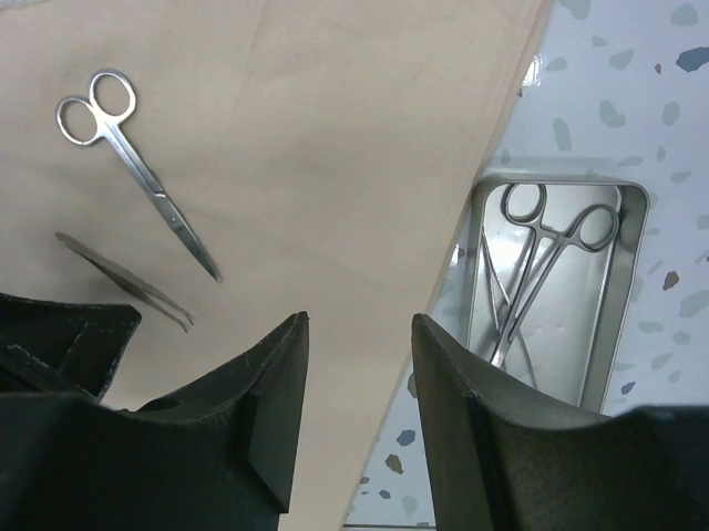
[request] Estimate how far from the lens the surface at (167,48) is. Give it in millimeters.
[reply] 237mm
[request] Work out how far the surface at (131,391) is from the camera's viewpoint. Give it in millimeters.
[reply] 314mm
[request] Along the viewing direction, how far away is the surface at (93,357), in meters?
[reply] 0.226m
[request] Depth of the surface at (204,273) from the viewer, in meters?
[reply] 0.280m
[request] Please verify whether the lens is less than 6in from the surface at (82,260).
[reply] no
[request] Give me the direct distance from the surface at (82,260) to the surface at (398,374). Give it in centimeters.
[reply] 22.1cm
